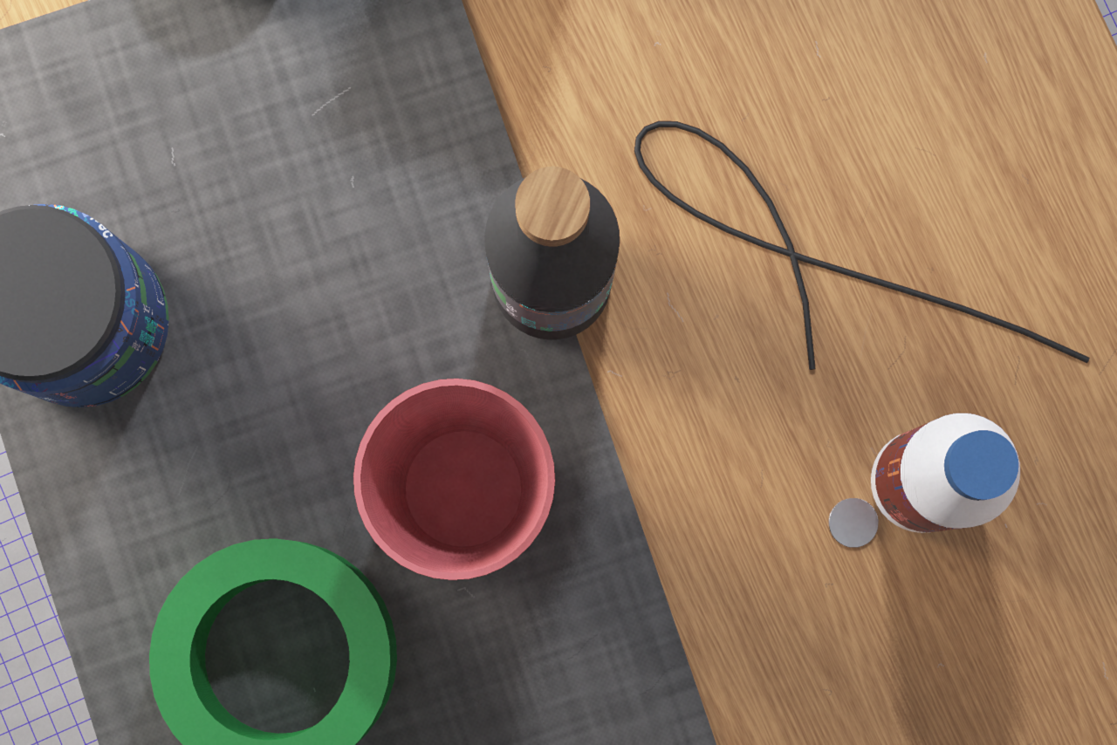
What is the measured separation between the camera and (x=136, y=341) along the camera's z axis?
3.439ft

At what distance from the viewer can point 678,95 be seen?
3.725 feet

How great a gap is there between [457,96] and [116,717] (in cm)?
35.4

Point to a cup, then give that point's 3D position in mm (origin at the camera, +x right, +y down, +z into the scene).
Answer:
(454, 479), at (-52, 53, 1110)

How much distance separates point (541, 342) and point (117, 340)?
0.714ft

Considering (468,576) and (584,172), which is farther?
(584,172)

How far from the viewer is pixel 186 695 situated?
1056 mm

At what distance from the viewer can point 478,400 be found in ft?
3.388

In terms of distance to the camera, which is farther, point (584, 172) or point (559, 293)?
point (584, 172)

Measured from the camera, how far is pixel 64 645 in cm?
196.0

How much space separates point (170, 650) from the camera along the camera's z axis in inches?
41.64

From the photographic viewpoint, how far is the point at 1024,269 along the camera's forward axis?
1.128 m

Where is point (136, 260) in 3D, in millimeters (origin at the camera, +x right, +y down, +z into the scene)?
(-200, -53, 1059)

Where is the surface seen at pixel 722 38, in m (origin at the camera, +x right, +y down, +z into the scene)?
(0.084, -0.170, 1.138)

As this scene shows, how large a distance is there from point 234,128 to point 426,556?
250 mm

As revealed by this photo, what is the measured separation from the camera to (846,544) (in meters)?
1.112

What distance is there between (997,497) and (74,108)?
500mm

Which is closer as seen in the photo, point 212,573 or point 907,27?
point 212,573
